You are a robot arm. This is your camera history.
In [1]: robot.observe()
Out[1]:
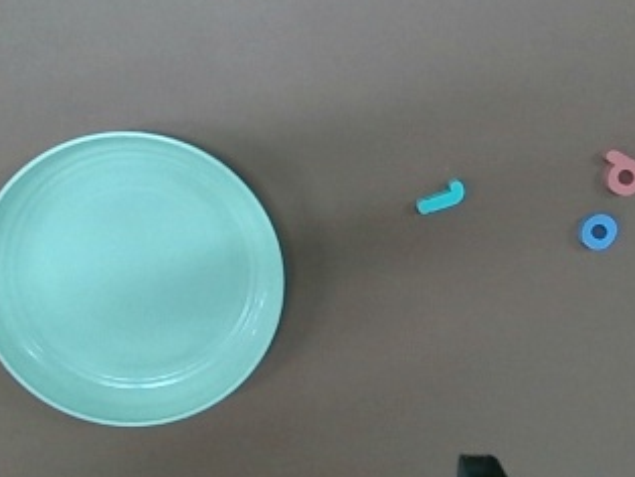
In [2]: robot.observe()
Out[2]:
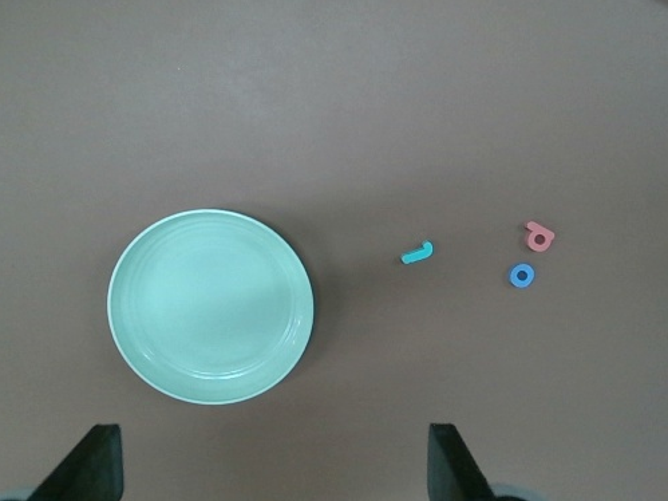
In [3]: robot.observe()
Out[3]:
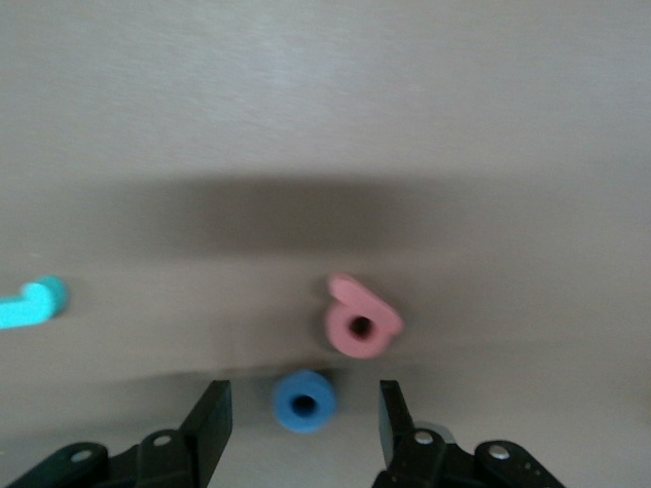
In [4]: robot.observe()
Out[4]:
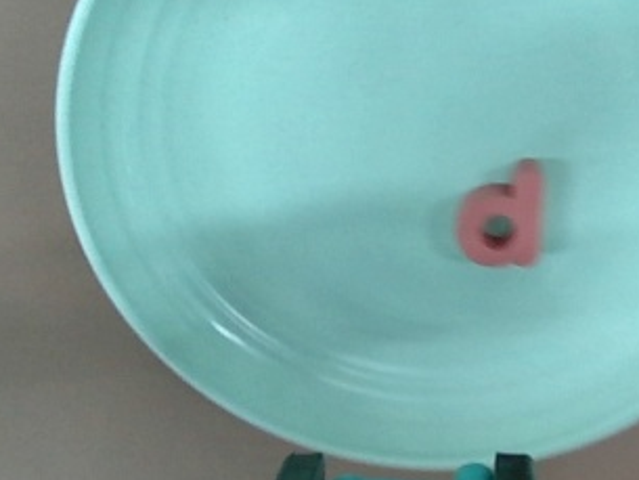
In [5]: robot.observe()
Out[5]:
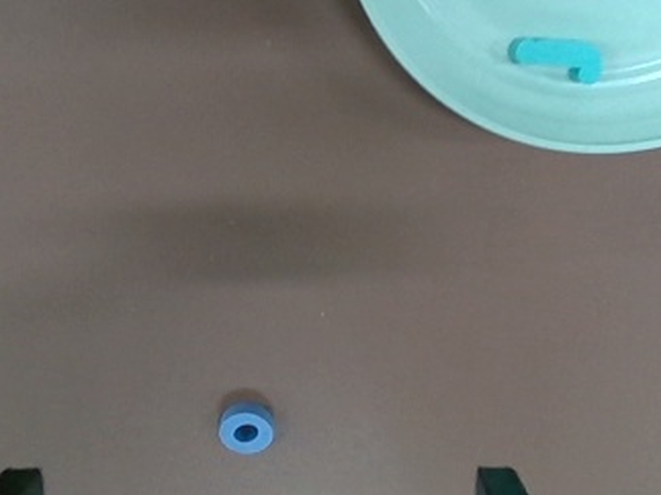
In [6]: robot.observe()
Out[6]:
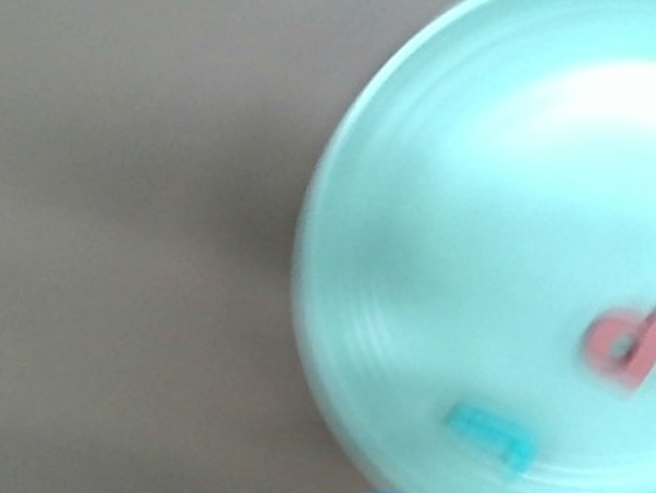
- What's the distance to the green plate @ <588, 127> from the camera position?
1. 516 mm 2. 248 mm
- 2.
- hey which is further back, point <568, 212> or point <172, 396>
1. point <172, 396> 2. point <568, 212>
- 1.
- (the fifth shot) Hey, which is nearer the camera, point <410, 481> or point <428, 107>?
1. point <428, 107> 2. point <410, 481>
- 1.
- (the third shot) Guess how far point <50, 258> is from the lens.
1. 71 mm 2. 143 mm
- 2.
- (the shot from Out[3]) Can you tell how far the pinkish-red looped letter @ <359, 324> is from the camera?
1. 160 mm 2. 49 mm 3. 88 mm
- 1.
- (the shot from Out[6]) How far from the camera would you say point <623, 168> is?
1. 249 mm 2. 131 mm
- 1.
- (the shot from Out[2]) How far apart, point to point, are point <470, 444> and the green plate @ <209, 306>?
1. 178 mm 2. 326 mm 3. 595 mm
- 2.
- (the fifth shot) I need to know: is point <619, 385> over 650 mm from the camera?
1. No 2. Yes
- 1.
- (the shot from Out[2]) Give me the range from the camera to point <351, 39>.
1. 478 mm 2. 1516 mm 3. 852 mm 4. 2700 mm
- 1.
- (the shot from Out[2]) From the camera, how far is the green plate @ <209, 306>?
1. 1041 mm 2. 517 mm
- 2.
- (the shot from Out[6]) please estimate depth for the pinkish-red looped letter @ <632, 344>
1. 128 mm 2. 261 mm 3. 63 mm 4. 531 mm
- 2.
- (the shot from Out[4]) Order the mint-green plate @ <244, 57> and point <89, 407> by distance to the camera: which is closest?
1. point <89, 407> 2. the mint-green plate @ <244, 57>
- 2.
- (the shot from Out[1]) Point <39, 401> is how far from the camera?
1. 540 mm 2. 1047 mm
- 1.
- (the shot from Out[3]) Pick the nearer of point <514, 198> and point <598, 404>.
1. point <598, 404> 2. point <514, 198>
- 2.
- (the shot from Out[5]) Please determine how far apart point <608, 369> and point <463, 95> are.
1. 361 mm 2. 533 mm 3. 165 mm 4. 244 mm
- 3.
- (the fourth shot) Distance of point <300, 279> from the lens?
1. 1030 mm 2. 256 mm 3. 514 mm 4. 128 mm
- 2.
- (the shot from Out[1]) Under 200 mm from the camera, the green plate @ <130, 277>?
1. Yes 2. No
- 2.
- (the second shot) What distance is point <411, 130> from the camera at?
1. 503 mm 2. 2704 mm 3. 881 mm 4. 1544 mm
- 1.
